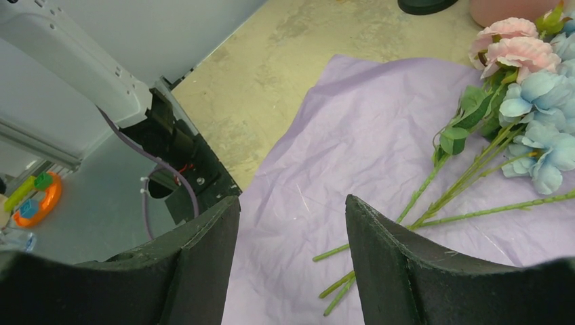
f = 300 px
In this image, the depth of the spot at pixel [422, 209] is roughly 14.4 inches.
From where the picture was taken, the spot at pixel [50, 29] is about 12.5 inches away.
Judging by eye, the spot at pixel [15, 290] is 1.4 inches from the camera.
The camera sees the spot at pixel [418, 184] at a depth of 15.1 inches.
From the viewpoint of this photo, the spot at pixel [160, 24] is 26.6 inches away.
